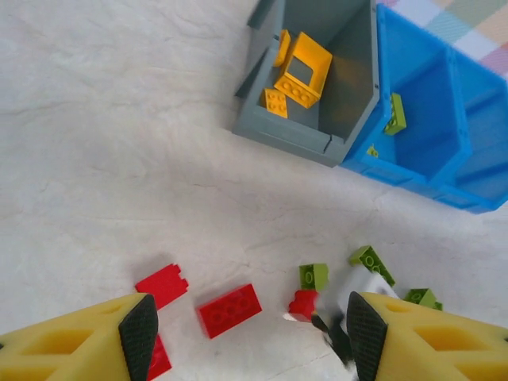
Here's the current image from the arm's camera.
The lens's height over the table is 34.6 cm.
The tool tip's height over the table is 25.5 cm.
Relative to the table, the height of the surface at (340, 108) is 5.4 cm.
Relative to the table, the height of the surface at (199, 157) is 0.0 cm.
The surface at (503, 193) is 7.6 cm above the table.
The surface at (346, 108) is 6.7 cm above the table.
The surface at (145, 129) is 0.0 cm above the table.
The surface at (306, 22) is 3.6 cm above the table.
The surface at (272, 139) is 4.1 cm above the table.
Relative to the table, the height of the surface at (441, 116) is 9.0 cm.
